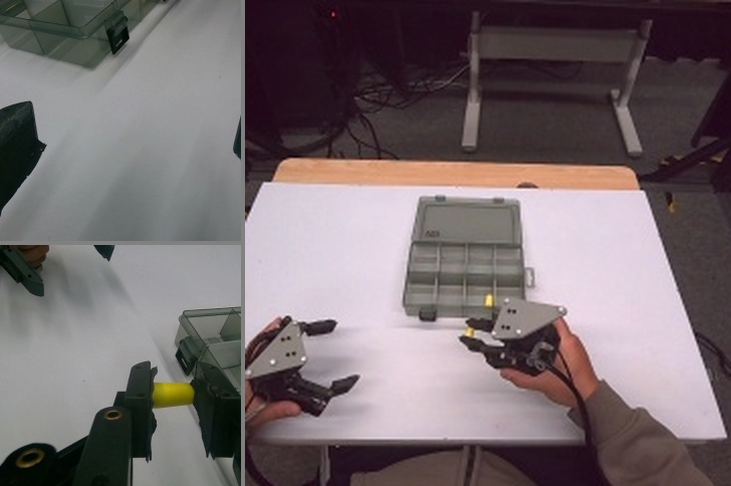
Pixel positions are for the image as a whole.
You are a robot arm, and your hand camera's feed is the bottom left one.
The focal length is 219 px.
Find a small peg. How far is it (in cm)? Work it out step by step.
Position in the image: (173, 395)
Edges: (173, 383), (173, 406)
Apparent size = 406 - 383 = 23 px
Actual size ≈ 1.1 cm
Depth = focal length × actual size / apparent size = 219 × 1.1 / 23 = 10.5 cm
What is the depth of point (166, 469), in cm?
15.9
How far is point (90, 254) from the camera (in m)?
0.35
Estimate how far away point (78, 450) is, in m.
0.07
